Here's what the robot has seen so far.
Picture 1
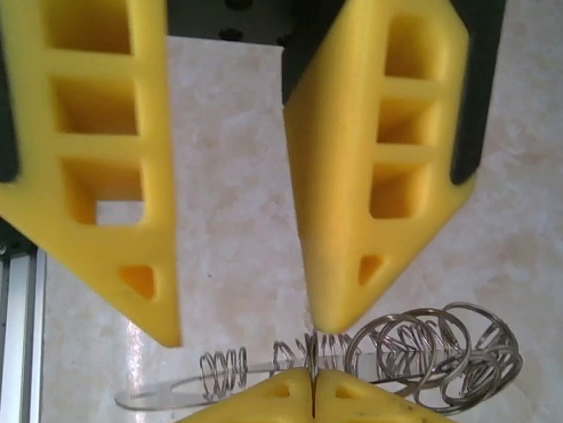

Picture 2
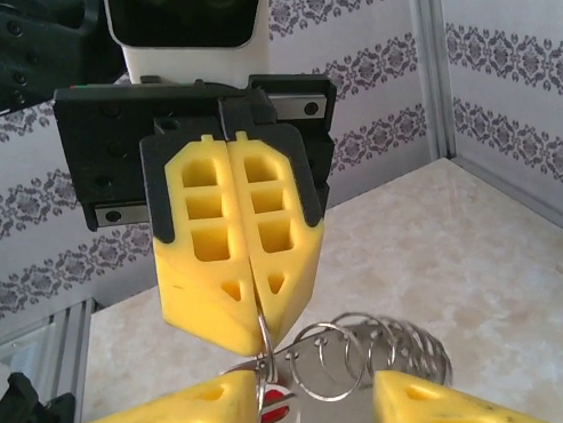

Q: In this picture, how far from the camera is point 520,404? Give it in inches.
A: 16.9 in
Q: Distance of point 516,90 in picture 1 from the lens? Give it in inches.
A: 20.7 in
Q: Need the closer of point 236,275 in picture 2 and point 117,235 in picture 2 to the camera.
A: point 236,275 in picture 2
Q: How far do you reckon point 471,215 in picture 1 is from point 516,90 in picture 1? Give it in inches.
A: 7.2 in
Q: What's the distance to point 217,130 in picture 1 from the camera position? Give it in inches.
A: 21.8 in
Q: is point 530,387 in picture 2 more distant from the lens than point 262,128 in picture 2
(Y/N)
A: Y
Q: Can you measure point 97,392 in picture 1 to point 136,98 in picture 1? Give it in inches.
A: 17.6 in
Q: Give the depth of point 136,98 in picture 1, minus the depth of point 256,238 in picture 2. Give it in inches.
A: -2.6 in
